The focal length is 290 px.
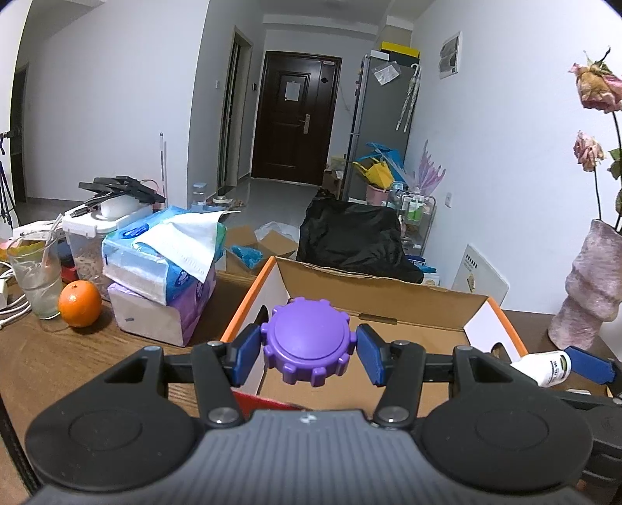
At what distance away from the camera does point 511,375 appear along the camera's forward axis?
0.227 feet

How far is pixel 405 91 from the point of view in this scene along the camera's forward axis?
2313 mm

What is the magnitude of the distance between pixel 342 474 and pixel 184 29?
2832 millimetres

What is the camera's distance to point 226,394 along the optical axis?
0.07 metres

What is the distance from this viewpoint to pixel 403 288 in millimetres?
380

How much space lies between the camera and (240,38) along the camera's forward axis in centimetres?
262.5

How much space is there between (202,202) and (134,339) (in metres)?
2.50

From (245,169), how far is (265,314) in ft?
13.89

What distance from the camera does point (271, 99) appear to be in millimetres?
3889

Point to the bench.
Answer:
(47, 350)

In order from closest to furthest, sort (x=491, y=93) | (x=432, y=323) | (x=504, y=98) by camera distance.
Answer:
(x=432, y=323)
(x=504, y=98)
(x=491, y=93)

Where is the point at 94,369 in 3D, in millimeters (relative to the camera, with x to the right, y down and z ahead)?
(-236, 120, 236)

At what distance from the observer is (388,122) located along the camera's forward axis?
247.6 centimetres

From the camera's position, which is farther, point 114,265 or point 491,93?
point 491,93

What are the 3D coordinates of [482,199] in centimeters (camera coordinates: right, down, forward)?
(82.9, -28.6, 120.3)

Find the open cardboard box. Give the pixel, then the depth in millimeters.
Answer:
[383, 301], 392 millimeters

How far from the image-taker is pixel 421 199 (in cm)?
172.3

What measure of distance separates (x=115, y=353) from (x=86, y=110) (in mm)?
3098

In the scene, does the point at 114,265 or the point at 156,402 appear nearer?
the point at 156,402
